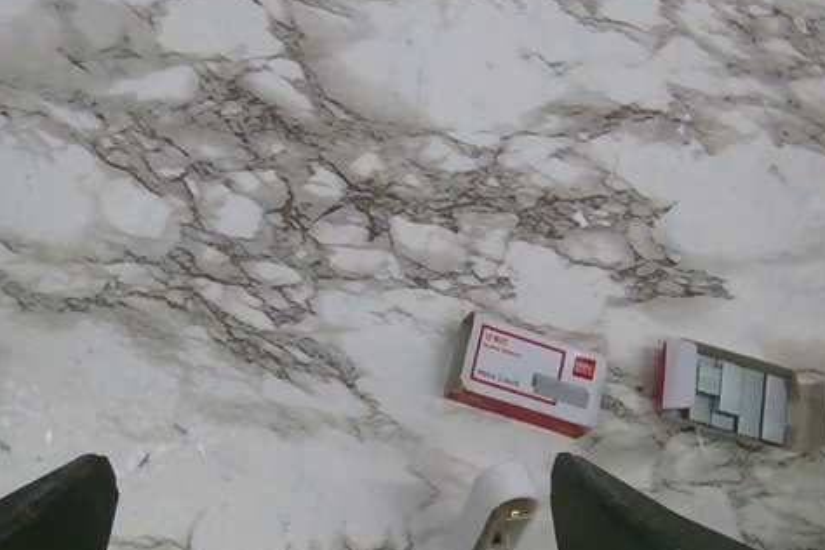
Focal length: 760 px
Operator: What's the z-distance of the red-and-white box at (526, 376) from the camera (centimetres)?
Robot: Roughly 34.1 centimetres from the viewpoint.
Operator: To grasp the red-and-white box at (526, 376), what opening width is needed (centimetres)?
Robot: About 3.9 centimetres across.
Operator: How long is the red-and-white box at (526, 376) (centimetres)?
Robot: I'd guess 7.1 centimetres.
